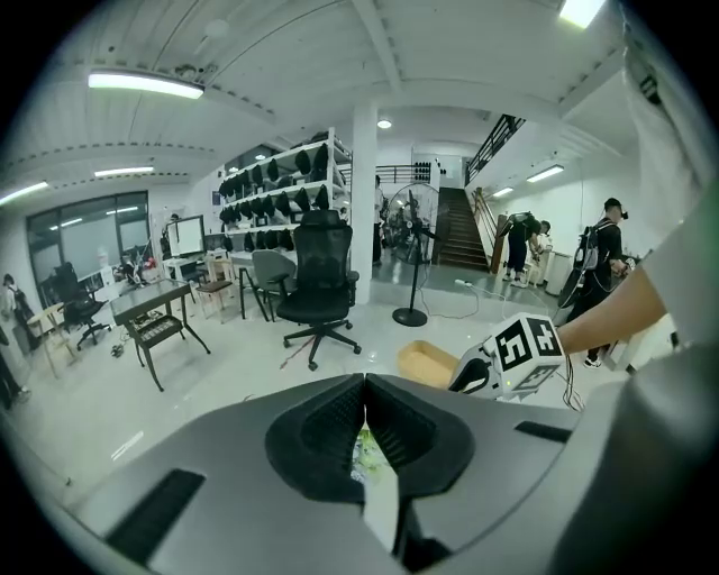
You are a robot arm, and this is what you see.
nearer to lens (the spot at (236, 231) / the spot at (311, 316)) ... the spot at (311, 316)
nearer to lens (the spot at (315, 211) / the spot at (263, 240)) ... the spot at (315, 211)
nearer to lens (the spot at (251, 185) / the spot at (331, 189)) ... the spot at (331, 189)
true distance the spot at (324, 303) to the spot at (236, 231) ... 2.11 m
